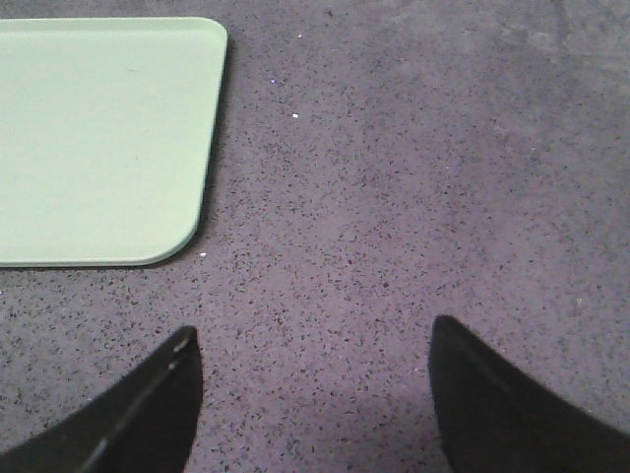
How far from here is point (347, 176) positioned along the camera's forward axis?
1.144 feet

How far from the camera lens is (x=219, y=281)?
30.0 cm

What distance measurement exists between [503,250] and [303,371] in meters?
0.15

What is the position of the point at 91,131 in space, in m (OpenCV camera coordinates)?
(-0.170, -0.072, 0.376)

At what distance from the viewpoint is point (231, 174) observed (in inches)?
13.83

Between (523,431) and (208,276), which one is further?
(208,276)

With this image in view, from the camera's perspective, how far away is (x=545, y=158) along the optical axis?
35.7 centimetres

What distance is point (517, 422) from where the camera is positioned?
0.236 ft

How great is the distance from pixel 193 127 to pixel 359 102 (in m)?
0.14

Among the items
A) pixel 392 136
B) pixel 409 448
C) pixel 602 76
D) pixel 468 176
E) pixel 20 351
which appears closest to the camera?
pixel 409 448

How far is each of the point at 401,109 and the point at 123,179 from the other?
219 mm

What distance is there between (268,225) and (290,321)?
0.235ft

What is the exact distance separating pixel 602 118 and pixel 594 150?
3.9 cm

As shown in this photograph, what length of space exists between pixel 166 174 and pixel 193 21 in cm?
18.1

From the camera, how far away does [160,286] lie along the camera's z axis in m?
0.30

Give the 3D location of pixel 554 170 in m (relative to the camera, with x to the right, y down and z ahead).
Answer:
(0.173, -0.039, 0.349)

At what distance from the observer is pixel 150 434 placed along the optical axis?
0.08 meters

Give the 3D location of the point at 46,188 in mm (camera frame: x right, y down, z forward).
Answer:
(-186, -25, 343)

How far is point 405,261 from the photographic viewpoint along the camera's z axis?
0.31 m

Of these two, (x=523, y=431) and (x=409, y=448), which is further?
(x=409, y=448)

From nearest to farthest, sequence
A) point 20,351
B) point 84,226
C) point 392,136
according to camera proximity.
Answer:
point 20,351 → point 84,226 → point 392,136

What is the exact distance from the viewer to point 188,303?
29.1cm

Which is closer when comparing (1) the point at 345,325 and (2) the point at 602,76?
(1) the point at 345,325
